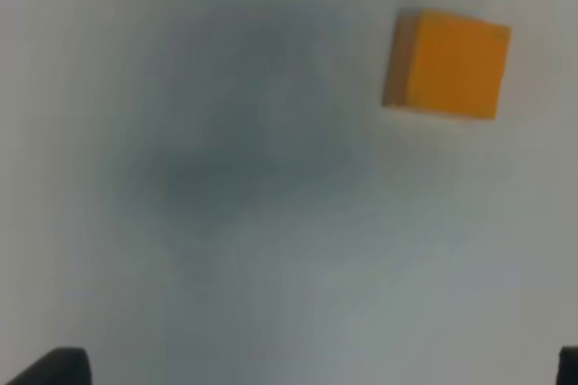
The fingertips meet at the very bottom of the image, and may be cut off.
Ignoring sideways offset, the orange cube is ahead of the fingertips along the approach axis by 19 cm.
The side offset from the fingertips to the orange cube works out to 6 cm to the right.
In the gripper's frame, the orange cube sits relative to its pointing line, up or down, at 2 cm up.
